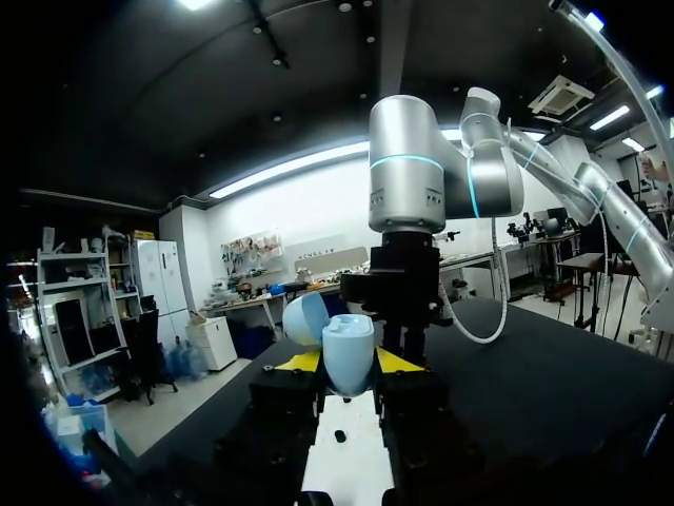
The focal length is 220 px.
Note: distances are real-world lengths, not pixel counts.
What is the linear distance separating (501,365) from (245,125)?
367.9 cm

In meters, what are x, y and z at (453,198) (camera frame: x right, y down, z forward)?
(0.132, -0.087, 0.262)

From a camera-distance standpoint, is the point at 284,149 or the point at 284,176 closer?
the point at 284,149

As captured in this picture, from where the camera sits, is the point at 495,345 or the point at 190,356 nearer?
the point at 495,345

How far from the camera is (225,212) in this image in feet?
11.197

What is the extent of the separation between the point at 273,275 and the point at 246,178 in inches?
59.73

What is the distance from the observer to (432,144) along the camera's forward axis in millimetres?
225

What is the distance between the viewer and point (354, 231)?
314.8cm

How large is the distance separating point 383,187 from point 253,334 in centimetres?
289.2

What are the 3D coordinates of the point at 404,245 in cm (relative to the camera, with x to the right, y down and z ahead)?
(5.7, -2.2, 23.8)

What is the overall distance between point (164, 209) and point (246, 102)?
2.406 meters

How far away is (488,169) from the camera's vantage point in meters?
0.232

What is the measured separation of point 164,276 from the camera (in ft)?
7.825

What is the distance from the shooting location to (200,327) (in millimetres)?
2066

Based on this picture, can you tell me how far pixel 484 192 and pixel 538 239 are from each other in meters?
2.991

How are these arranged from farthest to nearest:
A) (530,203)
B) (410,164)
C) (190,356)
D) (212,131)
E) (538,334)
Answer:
(530,203)
(212,131)
(190,356)
(538,334)
(410,164)

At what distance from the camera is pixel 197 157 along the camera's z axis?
277.9 cm

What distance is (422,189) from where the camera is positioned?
0.731ft

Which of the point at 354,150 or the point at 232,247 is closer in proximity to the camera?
the point at 354,150

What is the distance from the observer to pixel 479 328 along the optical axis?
0.414 meters

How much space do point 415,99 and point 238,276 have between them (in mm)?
3654

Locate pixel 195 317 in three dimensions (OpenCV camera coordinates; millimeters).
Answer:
(-1908, 636, 2156)

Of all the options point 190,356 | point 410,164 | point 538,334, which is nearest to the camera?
point 410,164
